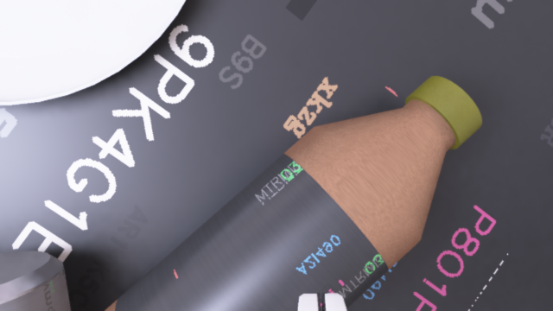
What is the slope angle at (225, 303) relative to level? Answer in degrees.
approximately 20 degrees

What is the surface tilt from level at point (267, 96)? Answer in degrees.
approximately 0 degrees

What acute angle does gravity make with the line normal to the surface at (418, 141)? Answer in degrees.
approximately 31 degrees

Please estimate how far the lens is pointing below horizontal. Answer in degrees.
approximately 81 degrees

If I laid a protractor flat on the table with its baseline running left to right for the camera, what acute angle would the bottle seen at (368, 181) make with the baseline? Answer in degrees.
approximately 41 degrees

